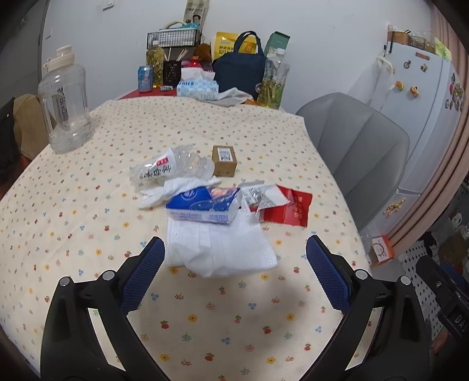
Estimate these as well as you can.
(1) Scanning the image left to right, which of the crumpled white tissue or the silver foil wrapper would the arm reach last?
[A] the silver foil wrapper
[B] the crumpled white tissue
Solution: A
(2) Suppose the picture is shown in a mirror. Does the crumpled white tissue then appear on the left?
[A] yes
[B] no
Solution: B
